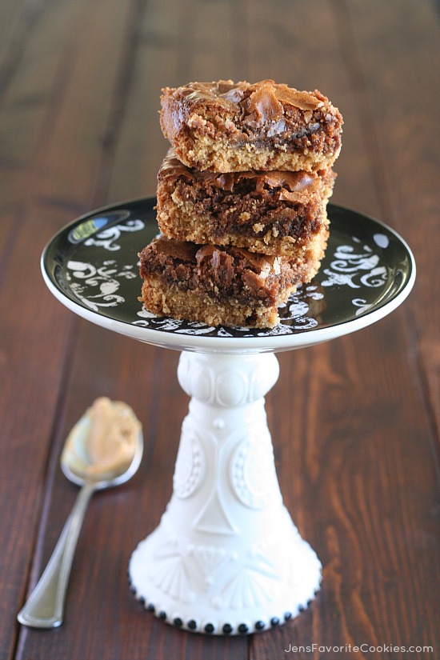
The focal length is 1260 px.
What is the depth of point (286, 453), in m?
0.719
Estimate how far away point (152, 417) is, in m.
0.748
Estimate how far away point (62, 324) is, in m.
0.829
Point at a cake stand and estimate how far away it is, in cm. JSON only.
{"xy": [227, 419], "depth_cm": 60.3}
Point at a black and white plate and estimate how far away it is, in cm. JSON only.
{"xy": [304, 319], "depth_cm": 55.4}
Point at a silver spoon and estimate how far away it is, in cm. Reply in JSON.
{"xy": [93, 472], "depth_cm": 69.5}
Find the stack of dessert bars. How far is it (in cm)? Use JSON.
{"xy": [240, 200], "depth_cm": 54.8}
